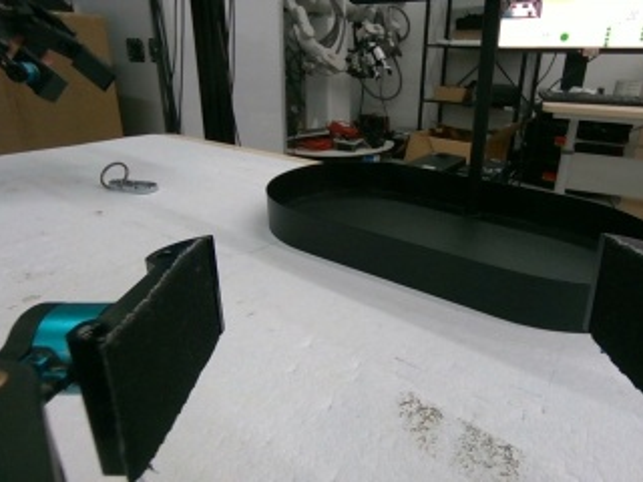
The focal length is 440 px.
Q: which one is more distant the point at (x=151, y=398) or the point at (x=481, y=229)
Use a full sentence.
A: Ranking the point at (x=151, y=398) and the point at (x=481, y=229) by depth, the farther comes out as the point at (x=481, y=229).
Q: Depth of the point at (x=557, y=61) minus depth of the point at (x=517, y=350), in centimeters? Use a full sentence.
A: The front-to-back separation from the point at (x=517, y=350) back to the point at (x=557, y=61) is 255 centimetres.
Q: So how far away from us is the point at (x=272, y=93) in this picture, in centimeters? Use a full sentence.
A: The camera is separated from the point at (x=272, y=93) by 256 centimetres.
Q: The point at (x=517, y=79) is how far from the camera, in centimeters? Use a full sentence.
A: In this image, the depth of the point at (x=517, y=79) is roughly 294 centimetres.
